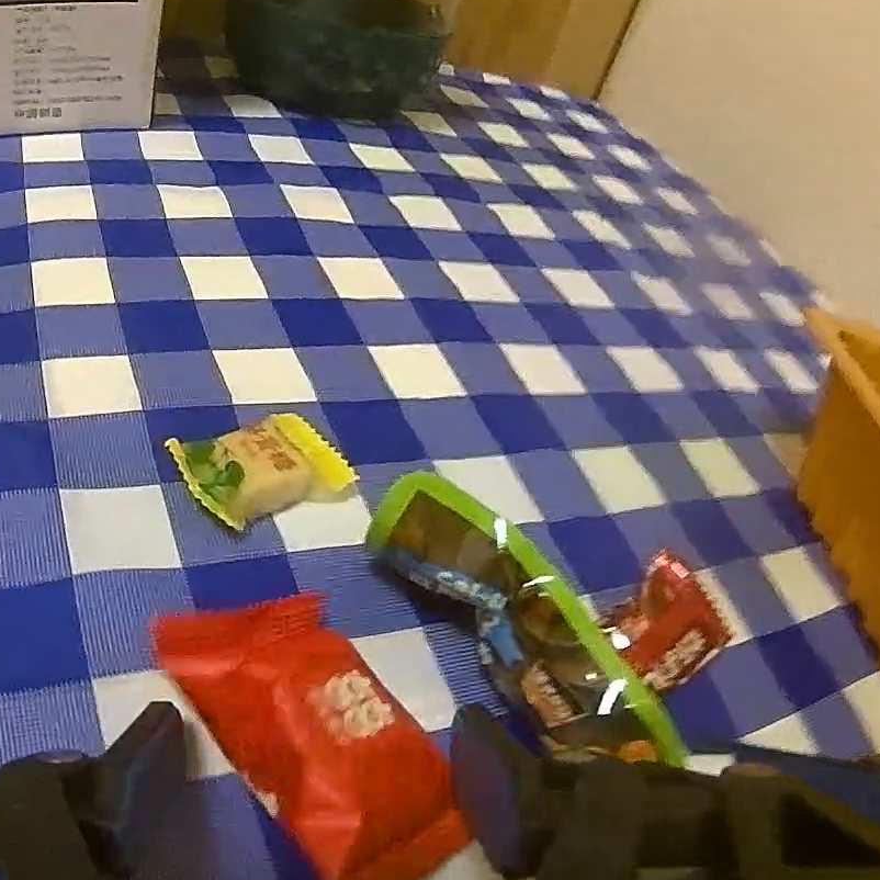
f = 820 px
Which side of the white carton at (x=14, y=36) is the yellow-green candy on in the image, left or right?

Right

In the image, going from the white carton at (x=14, y=36) to the yellow-green candy, is the direction up or down?

Down

Taking the white carton at (x=14, y=36) as reference, does the red snack packet lie to the right or left of it in the picture?

Right

Quick one: the red snack packet narrower than 2 centimeters? True or false?

False

Starting at the red snack packet in the picture, would you move down or up to reach the white carton at (x=14, y=36)?

Up

Taking the red snack packet as the reference, is the white carton at (x=14, y=36) farther or closer from the camera's point of view?

Farther

Is the yellow-green candy narrow enough to fit between fingers that open to 5 centimeters? True or false?

True

